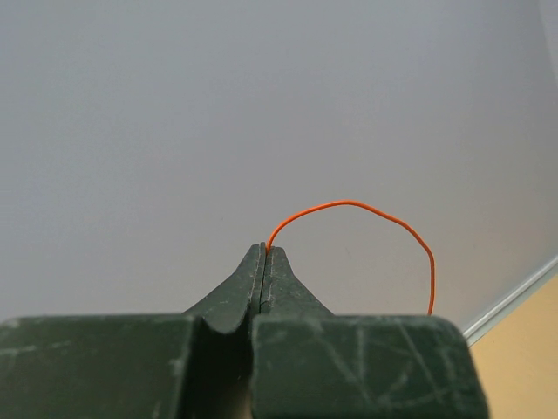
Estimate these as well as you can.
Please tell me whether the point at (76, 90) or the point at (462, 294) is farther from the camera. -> The point at (462, 294).
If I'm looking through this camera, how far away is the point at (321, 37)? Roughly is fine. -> 474 mm.
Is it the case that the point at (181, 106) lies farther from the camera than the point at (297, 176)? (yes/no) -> No.
